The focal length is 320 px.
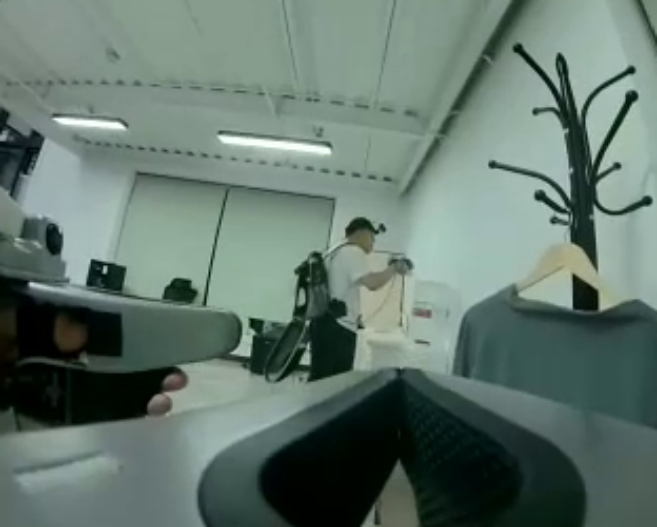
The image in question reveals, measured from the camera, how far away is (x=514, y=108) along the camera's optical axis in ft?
4.669

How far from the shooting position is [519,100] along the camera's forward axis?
54.32 inches

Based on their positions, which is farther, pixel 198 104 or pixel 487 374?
pixel 198 104

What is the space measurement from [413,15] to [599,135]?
170.2cm

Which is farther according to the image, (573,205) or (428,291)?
(428,291)

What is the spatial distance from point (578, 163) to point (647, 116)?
42.5 cm

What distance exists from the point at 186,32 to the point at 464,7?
2.332m

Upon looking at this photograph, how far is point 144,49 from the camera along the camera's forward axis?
105.23 inches

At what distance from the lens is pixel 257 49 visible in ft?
8.151

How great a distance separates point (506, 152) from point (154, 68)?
139.77 inches

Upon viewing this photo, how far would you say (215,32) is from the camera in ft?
7.667

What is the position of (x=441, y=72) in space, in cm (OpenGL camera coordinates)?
(89.2, 161.5, -226.9)

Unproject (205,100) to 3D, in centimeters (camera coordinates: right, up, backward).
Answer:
(-142.6, 172.0, -326.2)

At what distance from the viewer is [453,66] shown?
215.7 centimetres

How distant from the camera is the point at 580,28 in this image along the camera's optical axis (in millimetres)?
786

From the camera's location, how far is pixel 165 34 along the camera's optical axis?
242.9 cm
